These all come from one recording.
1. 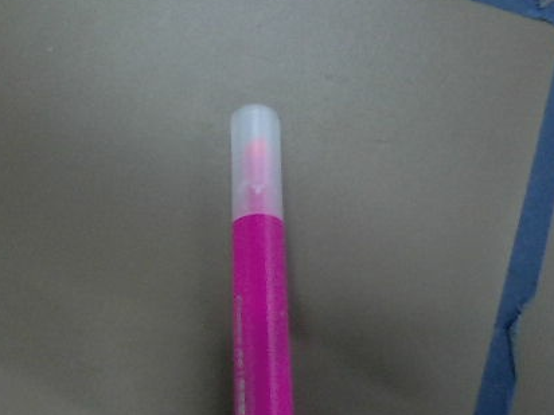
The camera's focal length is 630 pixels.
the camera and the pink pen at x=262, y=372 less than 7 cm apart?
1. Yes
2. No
2
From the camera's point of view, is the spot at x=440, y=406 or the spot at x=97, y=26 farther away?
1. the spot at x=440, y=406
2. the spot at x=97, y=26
2
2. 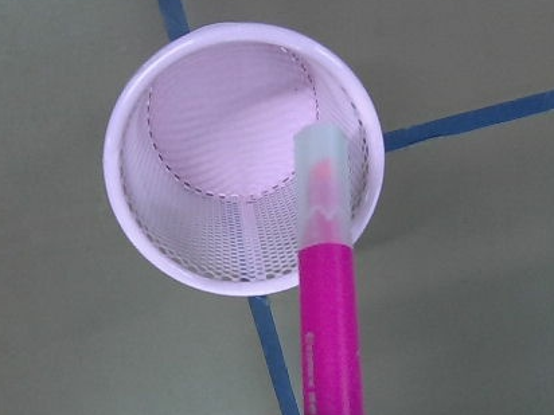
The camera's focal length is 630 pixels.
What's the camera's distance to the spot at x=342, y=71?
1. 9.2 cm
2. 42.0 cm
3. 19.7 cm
3
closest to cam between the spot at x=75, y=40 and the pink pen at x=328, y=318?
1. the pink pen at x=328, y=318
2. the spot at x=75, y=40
1
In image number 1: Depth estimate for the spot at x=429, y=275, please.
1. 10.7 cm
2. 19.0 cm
2
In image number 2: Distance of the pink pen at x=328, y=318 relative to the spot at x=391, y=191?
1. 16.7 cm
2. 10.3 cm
1
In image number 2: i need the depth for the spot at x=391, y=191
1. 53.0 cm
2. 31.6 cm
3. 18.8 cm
2
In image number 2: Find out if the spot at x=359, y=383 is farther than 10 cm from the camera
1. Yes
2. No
1
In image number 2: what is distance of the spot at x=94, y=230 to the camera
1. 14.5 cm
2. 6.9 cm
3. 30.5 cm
3
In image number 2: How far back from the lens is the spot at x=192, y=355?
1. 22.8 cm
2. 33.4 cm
2
